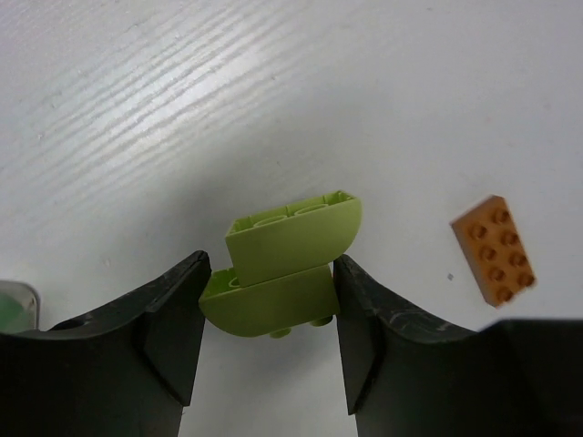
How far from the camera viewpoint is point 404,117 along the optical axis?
19.0cm

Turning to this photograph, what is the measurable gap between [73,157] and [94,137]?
0.044 ft

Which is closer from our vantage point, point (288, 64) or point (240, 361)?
point (288, 64)

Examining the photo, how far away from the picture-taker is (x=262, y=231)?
0.117 meters

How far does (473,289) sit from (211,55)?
203mm

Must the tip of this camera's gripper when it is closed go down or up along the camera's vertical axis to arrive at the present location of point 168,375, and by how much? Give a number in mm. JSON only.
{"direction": "down", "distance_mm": 24}

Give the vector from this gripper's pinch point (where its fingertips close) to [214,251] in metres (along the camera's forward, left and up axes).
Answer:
(0.036, 0.031, 0.001)

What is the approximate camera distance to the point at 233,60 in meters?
0.167

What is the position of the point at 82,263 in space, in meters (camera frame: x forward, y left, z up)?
(0.173, 0.099, -0.020)

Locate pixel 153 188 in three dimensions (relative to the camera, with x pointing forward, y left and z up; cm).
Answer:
(17.2, 6.3, 1.6)

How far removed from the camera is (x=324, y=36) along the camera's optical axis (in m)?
0.172

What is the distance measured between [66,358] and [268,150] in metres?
0.141

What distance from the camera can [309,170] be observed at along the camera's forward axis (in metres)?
0.186

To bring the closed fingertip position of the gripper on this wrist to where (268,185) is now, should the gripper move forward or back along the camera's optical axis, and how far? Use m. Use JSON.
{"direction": "forward", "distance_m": 0.034}

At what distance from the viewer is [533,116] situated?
0.205 meters

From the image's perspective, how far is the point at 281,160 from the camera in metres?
0.182

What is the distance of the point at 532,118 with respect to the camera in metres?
0.206

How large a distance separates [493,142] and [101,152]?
0.209m

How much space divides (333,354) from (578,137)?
0.652ft

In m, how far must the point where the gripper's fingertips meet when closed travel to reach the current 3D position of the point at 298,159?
0.061

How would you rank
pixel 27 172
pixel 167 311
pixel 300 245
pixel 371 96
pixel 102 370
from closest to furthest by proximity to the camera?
1. pixel 102 370
2. pixel 167 311
3. pixel 300 245
4. pixel 27 172
5. pixel 371 96

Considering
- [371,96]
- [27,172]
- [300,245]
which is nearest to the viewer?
[300,245]

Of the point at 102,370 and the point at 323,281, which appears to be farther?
the point at 323,281

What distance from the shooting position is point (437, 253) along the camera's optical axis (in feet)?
0.699

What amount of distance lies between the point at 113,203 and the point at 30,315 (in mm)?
66

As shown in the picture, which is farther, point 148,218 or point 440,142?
point 440,142

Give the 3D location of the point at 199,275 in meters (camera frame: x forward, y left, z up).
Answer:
(0.127, 0.030, -0.019)
